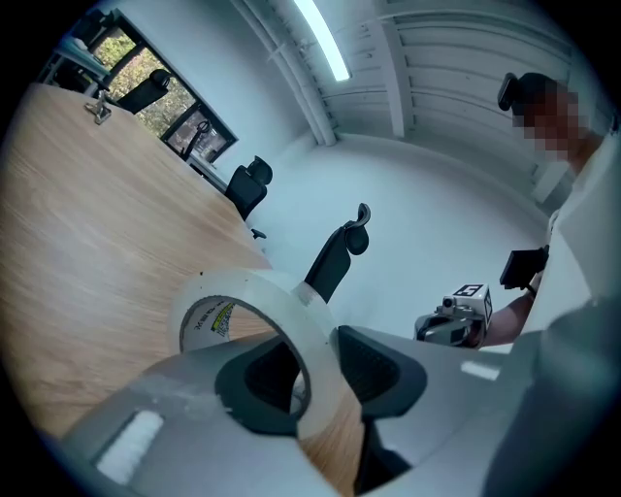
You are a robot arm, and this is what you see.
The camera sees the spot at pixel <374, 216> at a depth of one hundred twenty-three centimetres.
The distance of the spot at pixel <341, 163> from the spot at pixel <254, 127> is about one hundred fifty-eight centimetres.
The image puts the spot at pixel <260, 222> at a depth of one hundred eighty-six centimetres.
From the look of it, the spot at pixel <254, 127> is one hundred eighty-eight centimetres from the camera.
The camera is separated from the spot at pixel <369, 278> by one hundred three centimetres.
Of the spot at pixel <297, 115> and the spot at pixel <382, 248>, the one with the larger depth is the spot at pixel <297, 115>.
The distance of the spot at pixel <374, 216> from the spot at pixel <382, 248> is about thirty-two centimetres.
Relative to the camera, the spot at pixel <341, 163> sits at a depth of one hundred seventy-four centimetres.
